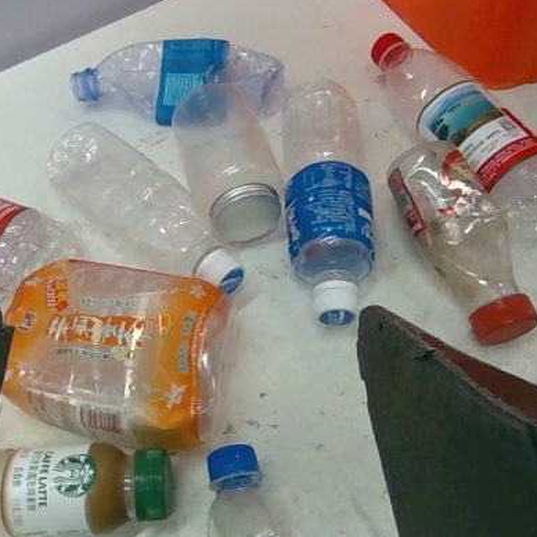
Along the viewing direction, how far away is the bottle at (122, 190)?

Approximately 46.9 centimetres

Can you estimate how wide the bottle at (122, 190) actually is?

Approximately 6.1 centimetres

